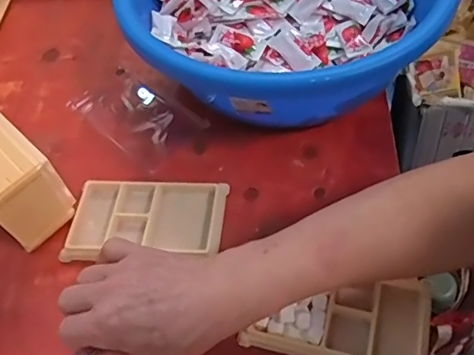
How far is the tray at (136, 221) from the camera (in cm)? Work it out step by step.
Opposite edges: (72, 221), (223, 221)
True size ≈ 13.5 cm
Apparent size = 223 − 72 = 151 px
Focal length ≈ 520 px
Distance = focal length × true size / apparent size = 520 × 13.5 / 151 = 46.5 cm
